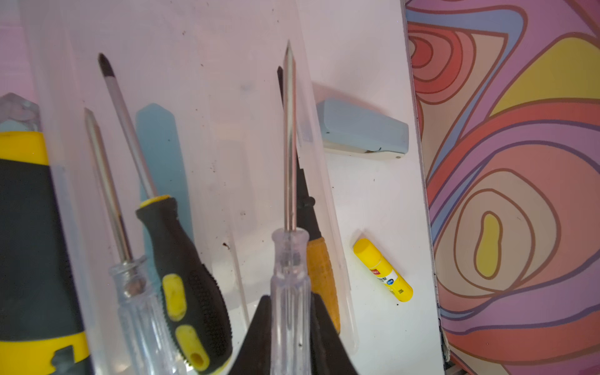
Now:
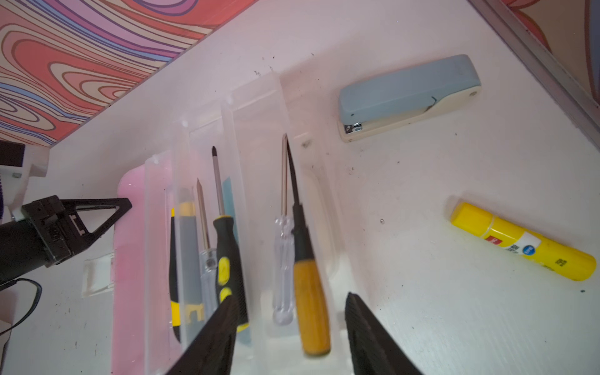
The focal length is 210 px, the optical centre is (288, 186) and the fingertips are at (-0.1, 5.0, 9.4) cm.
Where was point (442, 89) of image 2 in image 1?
[387, 145]
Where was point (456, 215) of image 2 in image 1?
[361, 249]
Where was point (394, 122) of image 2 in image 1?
[343, 149]
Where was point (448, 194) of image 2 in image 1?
[357, 227]
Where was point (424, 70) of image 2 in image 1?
[386, 123]
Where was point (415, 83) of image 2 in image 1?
[377, 131]
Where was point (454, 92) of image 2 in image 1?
[391, 151]
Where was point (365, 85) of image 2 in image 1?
[347, 107]
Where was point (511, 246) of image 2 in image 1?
[383, 277]
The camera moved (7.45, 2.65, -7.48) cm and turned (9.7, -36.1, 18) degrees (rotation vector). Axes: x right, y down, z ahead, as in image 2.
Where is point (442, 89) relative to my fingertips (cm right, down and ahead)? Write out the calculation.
In image 1: (387, 145)
Lens distortion: small
Without the rotation = (387, 145) rotated by (-9.7, 36.1, -18) degrees = (616, 85)
Shift in x = 616 - 442 = 174 px
Pixels from centre = 616 - 288 = 328 px
Depth = (focal length · move right - pixels from centre · move ahead) / shift = (210 · 7.45 - 328 · (-7.48)) / 174 = (1564.5 - (-2453.44)) / 174 = 4017.94 / 174 = 23.1 cm
Right of the camera ≈ 17.2 cm
Down from the camera ≈ -10.0 cm
From the fingertips = (right, down, depth) - fingertips = (17.2, -10.0, 23.1) - (-0.1, 5.0, 9.4) = (17.3, -15.0, 13.7) cm
Between the fingers? no
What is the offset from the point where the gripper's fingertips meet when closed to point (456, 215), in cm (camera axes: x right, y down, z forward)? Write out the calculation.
In image 1: (361, 249)
Lens distortion: small
Without the rotation = (361, 249) rotated by (-9.7, 36.1, -18) degrees = (660, 275)
Shift in x = 660 - 456 = 204 px
Pixels from centre = 660 - 288 = 372 px
Depth = (focal length · move right - pixels from centre · move ahead) / shift = (210 · 7.45 - 372 · (-7.48)) / 204 = (1564.5 - (-2782.56)) / 204 = 4347.06 / 204 = 21.3 cm
Right of the camera ≈ 17.2 cm
Down from the camera ≈ 2.8 cm
From the fingertips = (right, down, depth) - fingertips = (17.2, 2.8, 21.3) - (-0.1, 5.0, 9.4) = (17.3, -2.2, 11.9) cm
Between the fingers? no
